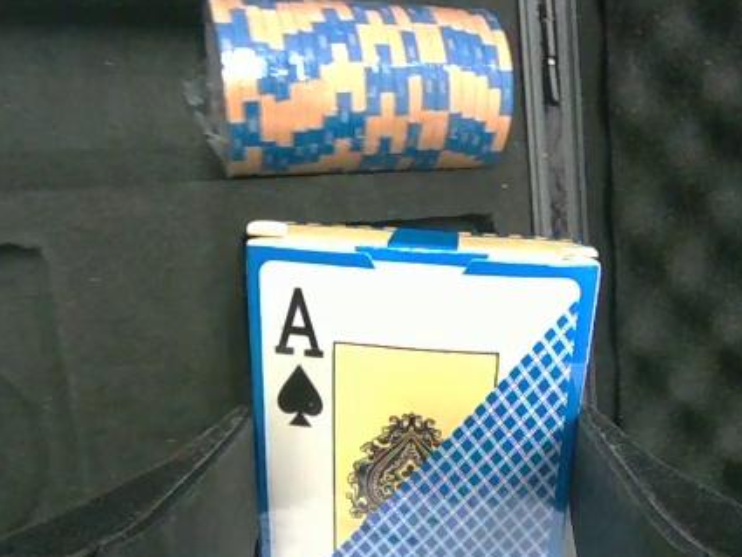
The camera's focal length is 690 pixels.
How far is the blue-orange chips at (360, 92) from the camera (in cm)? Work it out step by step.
Actual span ≈ 3.6 cm
Endpoints: (359, 4), (362, 170)
Span in pixels = √((362 - 359)² + (170 - 4)²) = 166 px
Distance from the camera = focal length · actual span / span in pixels = 690 · 3.6 / 166 = 15.0 cm
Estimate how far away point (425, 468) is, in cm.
13.6
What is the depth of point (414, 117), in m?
0.157
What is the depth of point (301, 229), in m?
0.129
